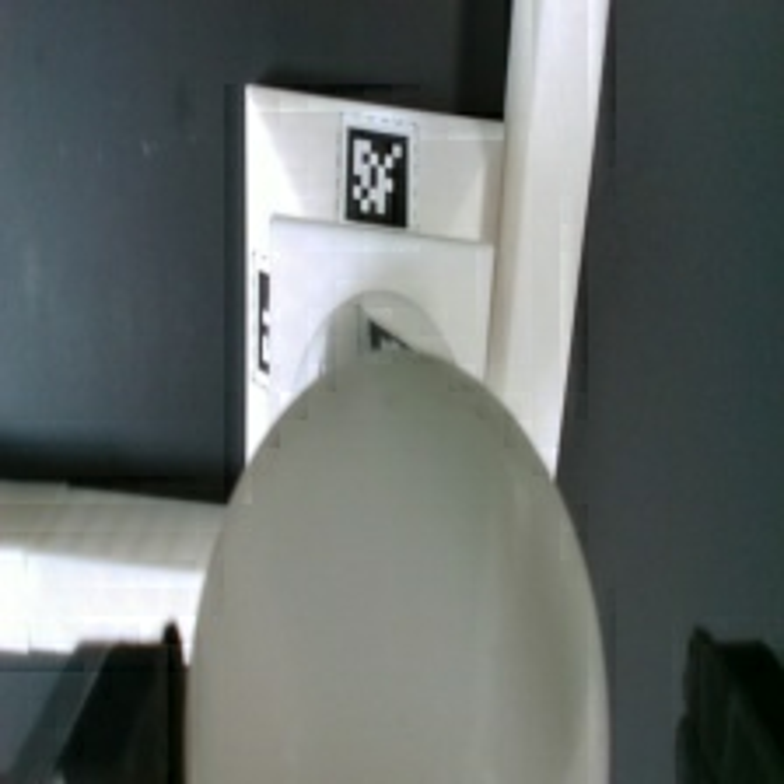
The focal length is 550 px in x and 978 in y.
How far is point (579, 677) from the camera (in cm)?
7.2
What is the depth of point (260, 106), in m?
0.175
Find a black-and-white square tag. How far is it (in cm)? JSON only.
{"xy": [376, 162], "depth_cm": 17.5}
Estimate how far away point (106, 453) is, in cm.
20.3
